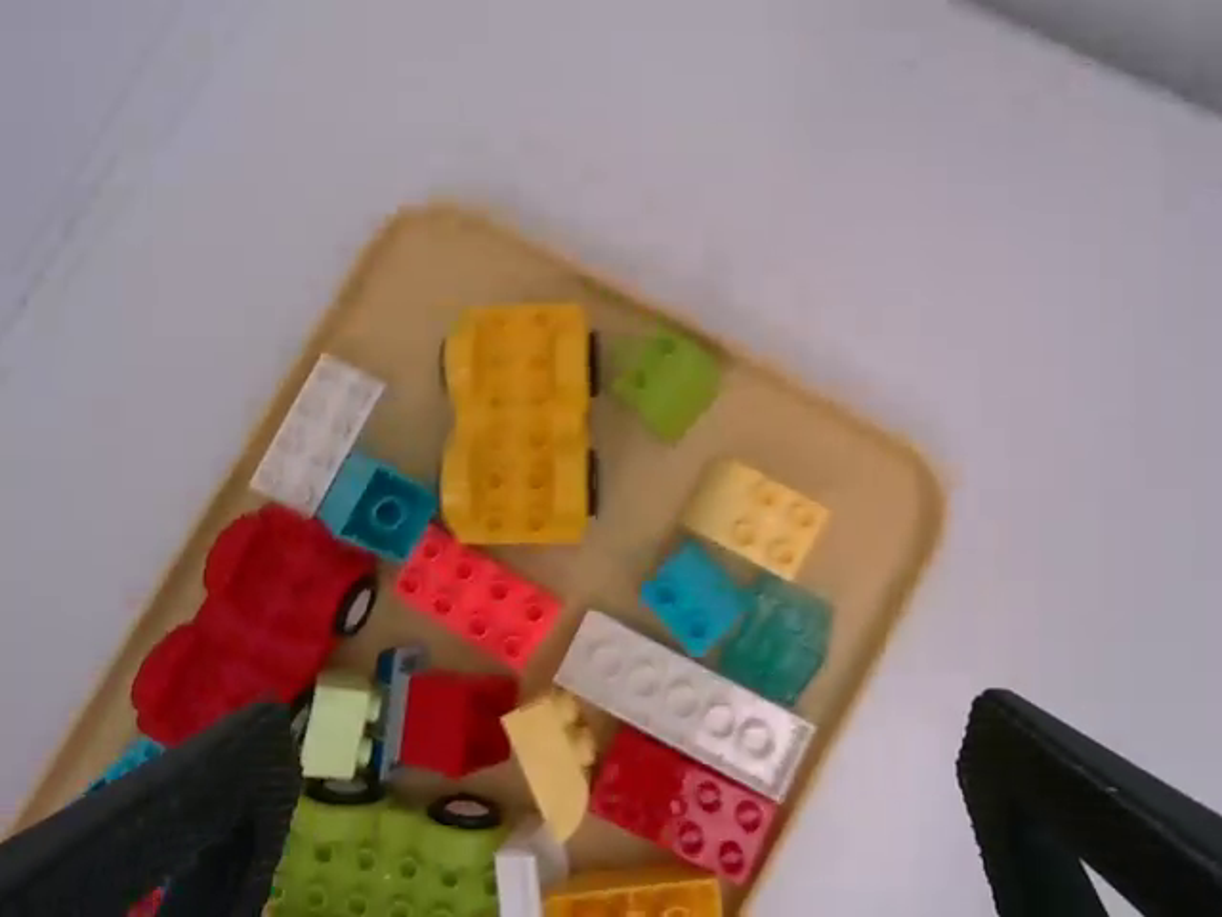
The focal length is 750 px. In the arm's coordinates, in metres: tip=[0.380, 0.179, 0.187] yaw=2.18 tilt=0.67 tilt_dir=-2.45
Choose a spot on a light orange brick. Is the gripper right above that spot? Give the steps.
Light orange brick: at (758, 518)
Going straight down, the gripper lands at: (664, 664)
Error right in the image ≈ 0.039 m
Error up in the image ≈ 0.056 m
Image right, in the arm's axes = (cos(yaw), sin(yaw)) = (cos(2.18), sin(2.18)) = (-0.572, 0.820)
Image up, in the arm's axes = (-sin(yaw), cos(yaw)) = (-0.820, -0.572)
Move = error right × image right + error up × image up = 0.039 × (-0.572, 0.820) + 0.056 × (-0.820, -0.572) = (-0.068, 0.000) m
Target = tip + move = (0.380, 0.179) + (-0.068, 0.000) = (0.312, 0.179) m
Distance to move = √((-0.068)² + 0.000²) = 0.068 m
Lined up (within 0.02 m)? 0.068 ≥ 0.02, so no
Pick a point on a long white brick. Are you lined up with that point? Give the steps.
Long white brick: at (686, 702)
Going straight down, the gripper lands at: (664, 664)
Error right in the image ≈ 0.008 m
Error up in the image ≈ -0.014 m
Image right, in the arm's axes = (cos(yaw), sin(yaw)) = (cos(2.18), sin(2.18)) = (-0.572, 0.820)
Image up, in the arm's axes = (-sin(yaw), cos(yaw)) = (-0.820, -0.572)
Move = error right × image right + error up × image up = 0.008 × (-0.572, 0.820) + (-0.014) × (-0.820, -0.572) = (0.007, 0.015) m
Target = tip + move = (0.380, 0.179) + (0.007, 0.015) = (0.387, 0.194) m
Distance to move = √(0.007² + 0.015²) = 0.017 m
Lined up (within 0.02 m)? 0.017 < 0.02, so yes
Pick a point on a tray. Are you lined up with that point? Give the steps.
Tray: at (896, 501)
Going straight down, the gripper lands at: (664, 664)
Error right in the image ≈ 0.098 m
Error up in the image ≈ 0.065 m
Image right, in the arm's axes = (cos(yaw), sin(yaw)) = (cos(2.18), sin(2.18)) = (-0.572, 0.820)
Image up, in the arm's axes = (-sin(yaw), cos(yaw)) = (-0.820, -0.572)
Move = error right × image right + error up × image up = 0.098 × (-0.572, 0.820) + 0.065 × (-0.820, -0.572) = (-0.109, 0.043) m
Target = tip + move = (0.380, 0.179) + (-0.109, 0.043) = (0.271, 0.222) m
Distance to move = √((-0.109)² + 0.043²) = 0.117 m
Lined up (within 0.02 m)? 0.117 ≥ 0.02, so no
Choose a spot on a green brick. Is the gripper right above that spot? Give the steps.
Green brick: at (667, 379)
Going straight down, the gripper lands at: (664, 664)
Error right in the image ≈ 0.004 m
Error up in the image ≈ 0.111 m
Image right, in the arm's axes = (cos(yaw), sin(yaw)) = (cos(2.18), sin(2.18)) = (-0.572, 0.820)
Image up, in the arm's axes = (-sin(yaw), cos(yaw)) = (-0.820, -0.572)
Move = error right × image right + error up × image up = 0.004 × (-0.572, 0.820) + 0.111 × (-0.820, -0.572) = (-0.093, -0.060) m
Target = tip + move = (0.380, 0.179) + (-0.093, -0.060) = (0.287, 0.119) m
Distance to move = √((-0.093)² + (-0.060)²) = 0.111 m
Lined up (within 0.02 m)? 0.111 ≥ 0.02, so no
